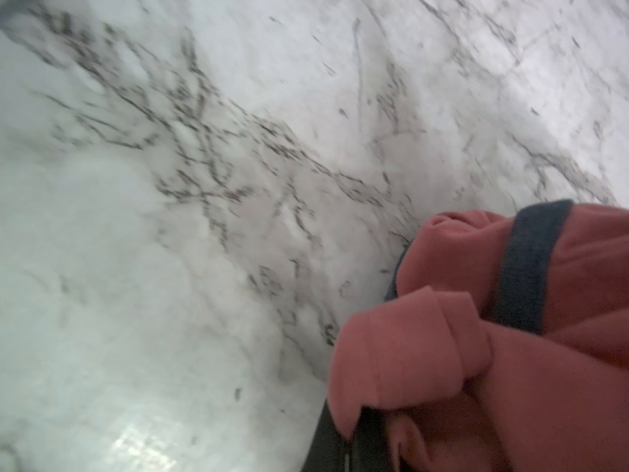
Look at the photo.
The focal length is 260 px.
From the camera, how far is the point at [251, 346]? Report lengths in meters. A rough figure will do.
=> 0.12 m
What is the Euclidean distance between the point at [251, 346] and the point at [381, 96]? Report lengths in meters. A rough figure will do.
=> 0.14 m
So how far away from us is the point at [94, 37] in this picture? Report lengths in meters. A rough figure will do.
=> 0.13 m
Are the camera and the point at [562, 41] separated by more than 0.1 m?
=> yes
